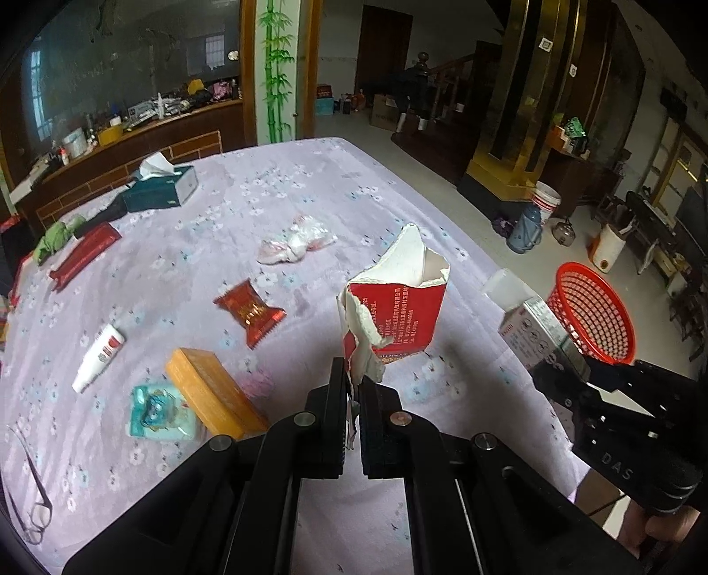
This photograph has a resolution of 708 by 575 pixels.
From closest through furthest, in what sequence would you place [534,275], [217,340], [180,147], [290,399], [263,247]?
[290,399] < [217,340] < [263,247] < [180,147] < [534,275]

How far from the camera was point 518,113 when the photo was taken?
1.33m

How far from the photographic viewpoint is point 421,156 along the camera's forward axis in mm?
2576

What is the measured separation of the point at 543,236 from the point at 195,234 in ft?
8.24

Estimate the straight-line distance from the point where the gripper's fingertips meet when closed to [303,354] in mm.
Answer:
144

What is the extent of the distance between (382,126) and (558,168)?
2410mm

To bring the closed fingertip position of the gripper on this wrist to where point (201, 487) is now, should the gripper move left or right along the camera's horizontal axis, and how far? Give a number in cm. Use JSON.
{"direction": "left", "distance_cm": 3.4}

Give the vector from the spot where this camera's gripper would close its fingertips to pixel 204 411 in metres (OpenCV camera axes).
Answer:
(-0.114, 0.056, 0.043)

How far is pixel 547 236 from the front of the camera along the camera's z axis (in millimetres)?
1937

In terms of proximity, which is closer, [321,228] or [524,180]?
[321,228]

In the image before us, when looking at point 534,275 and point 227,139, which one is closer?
point 227,139

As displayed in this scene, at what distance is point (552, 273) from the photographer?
160.8cm

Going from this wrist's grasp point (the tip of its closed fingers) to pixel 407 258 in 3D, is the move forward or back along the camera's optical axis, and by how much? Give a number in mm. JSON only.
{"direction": "back", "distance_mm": 24}

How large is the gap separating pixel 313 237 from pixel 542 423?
35.2cm

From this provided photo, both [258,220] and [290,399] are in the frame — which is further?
[258,220]

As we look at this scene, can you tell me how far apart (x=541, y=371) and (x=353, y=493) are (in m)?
0.17

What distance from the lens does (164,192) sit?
0.39 metres

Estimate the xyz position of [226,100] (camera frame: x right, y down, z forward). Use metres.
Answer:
(-0.489, -0.749, 0.770)

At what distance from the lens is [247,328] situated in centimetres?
25.9

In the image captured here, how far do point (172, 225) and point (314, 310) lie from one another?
12.44 inches

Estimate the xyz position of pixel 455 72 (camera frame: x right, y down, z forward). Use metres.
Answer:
(1.230, -2.665, 2.277)

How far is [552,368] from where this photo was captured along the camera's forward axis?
139 mm

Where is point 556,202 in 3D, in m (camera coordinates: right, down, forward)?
(1.780, -0.800, 1.778)

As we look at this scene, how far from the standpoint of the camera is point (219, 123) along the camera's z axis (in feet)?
2.64

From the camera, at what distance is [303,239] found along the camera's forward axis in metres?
0.33

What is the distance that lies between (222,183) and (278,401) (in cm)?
46.0

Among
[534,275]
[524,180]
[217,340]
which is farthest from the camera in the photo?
[524,180]
